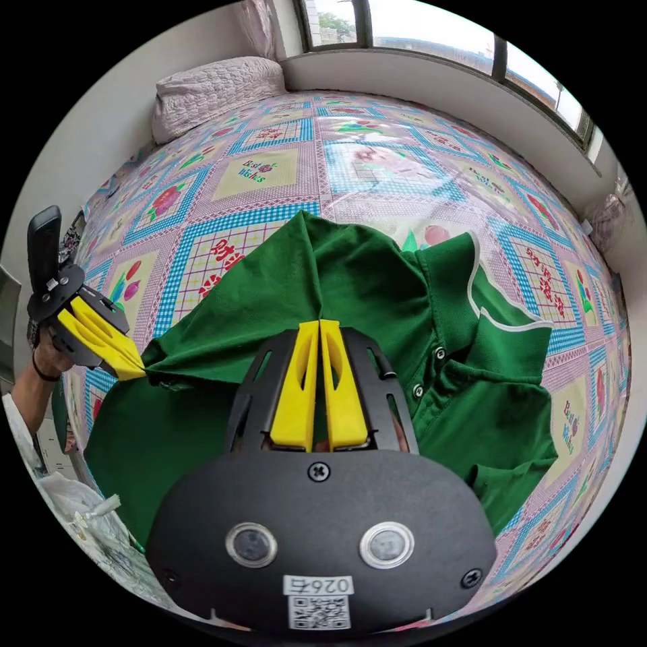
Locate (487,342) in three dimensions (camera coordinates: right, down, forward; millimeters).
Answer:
(174, 16, 157)

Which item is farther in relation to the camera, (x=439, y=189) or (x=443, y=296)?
(x=439, y=189)

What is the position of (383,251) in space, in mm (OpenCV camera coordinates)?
(61, -80, 183)

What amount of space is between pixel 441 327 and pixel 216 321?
0.23 meters

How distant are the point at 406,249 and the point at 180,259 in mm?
345

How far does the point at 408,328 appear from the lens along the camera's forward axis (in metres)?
0.17

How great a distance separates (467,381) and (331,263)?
19.5cm

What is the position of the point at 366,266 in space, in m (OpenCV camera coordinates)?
(0.045, -0.065, 0.195)

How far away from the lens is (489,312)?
0.587ft

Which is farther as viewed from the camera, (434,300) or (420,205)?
(420,205)

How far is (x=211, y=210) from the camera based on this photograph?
0.919 ft

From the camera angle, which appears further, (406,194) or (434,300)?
(406,194)

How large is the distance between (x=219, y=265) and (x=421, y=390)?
292 millimetres

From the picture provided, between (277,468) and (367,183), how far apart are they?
0.38 metres

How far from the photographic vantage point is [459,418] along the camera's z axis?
0.479 ft

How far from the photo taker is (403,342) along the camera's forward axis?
0.17 m

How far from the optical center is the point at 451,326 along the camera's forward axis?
17.1cm

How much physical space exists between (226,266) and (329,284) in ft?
0.49

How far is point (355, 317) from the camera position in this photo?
19.0 centimetres

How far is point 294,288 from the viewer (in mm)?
197

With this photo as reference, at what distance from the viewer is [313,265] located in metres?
0.20
